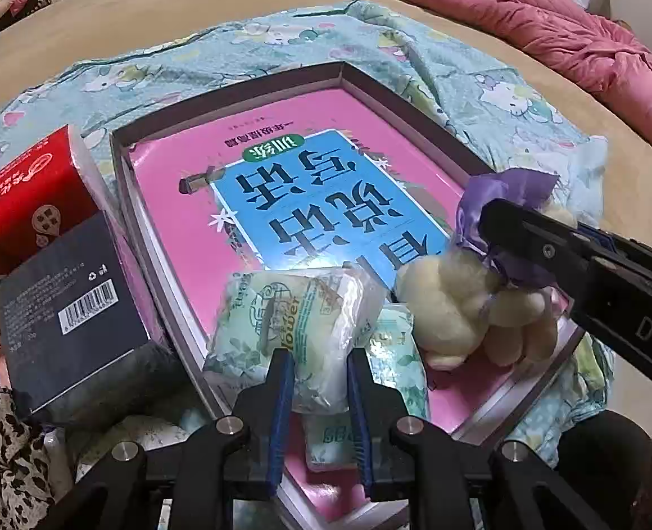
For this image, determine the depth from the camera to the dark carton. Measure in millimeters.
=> 112 millimeters.
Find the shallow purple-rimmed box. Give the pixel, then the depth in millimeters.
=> (234,94), 263 millimeters
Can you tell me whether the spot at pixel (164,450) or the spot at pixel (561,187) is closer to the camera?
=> The spot at pixel (164,450).
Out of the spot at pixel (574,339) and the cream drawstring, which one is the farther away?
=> I don't see any cream drawstring in this image.
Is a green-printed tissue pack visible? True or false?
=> True.
